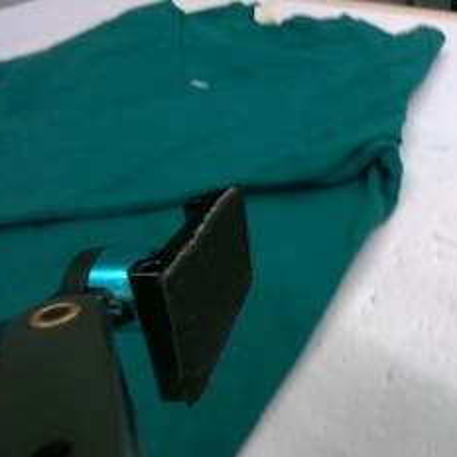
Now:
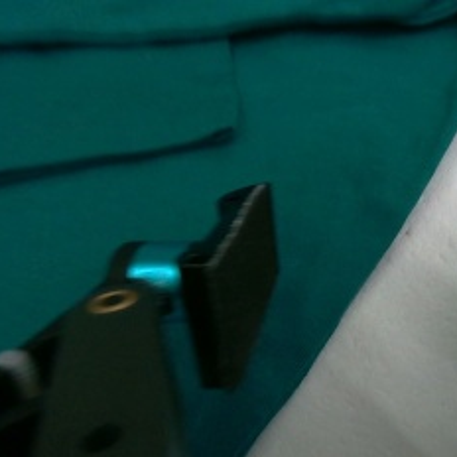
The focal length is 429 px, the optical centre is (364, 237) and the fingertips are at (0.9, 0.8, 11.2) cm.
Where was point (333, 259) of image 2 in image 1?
[257, 370]
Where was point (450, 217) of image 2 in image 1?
[350, 328]
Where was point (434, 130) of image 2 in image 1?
[335, 261]
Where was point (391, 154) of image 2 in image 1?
[304, 283]
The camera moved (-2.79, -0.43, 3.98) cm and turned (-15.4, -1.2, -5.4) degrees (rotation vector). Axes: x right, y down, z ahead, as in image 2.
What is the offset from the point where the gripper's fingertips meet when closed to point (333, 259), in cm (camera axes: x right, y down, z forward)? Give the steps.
Match in image 1: (257, 370)
Lens distortion: small
With the camera's turn undone = (257, 370) rotated by (15.4, 1.2, 5.4) degrees = (265, 241)
Parallax in x = 265 - 333 = -68 px
Pixels from centre = 265 - 364 = -99 px
Depth = (focal length × move right - pixels from centre × move ahead) / parallax = (429 × (-2.79) - (-99) × 3.98) / (-68) = (-1196.91 - (-394.02)) / (-68) = -802.89 / (-68) = 11.8 cm
Right of the camera = (x - centre x) × depth / focal length = (333 - 364) × 11.8 / 429 = -0.9 cm
Down from the camera = (y - centre y) × depth / focal length = (259 - 237) × 11.8 / 429 = 0.6 cm
From the fingertips = (right, down, depth) - fingertips = (-0.9, 0.6, 11.8) - (0.9, 0.8, 11.2) = (-1.8, -0.2, 0.6) cm
Would the fingertips close on that exact spot? maybe
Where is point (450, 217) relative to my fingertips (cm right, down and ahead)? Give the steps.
Match in image 1: (350, 328)
Lens distortion: small
With the camera's turn undone = (350, 328) rotated by (15.4, 1.2, 5.4) degrees = (356, 210)
Parallax in x = 356 - 450 = -94 px
Pixels from centre = 356 - 364 = -8 px
Depth = (focal length × move right - pixels from centre × move ahead) / parallax = (429 × (-2.79) - (-8) × 3.98) / (-94) = (-1196.91 - (-31.84)) / (-94) = -1165.07 / (-94) = 12.4 cm
Right of the camera = (x - centre x) × depth / focal length = (450 - 364) × 12.4 / 429 = 2.5 cm
Down from the camera = (y - centre y) × depth / focal length = (217 - 237) × 12.4 / 429 = -0.6 cm
From the fingertips = (right, down, depth) - fingertips = (2.5, -0.6, 12.4) - (0.9, 0.8, 11.2) = (1.6, -1.4, 1.2) cm
Would the fingertips close on that exact spot? no
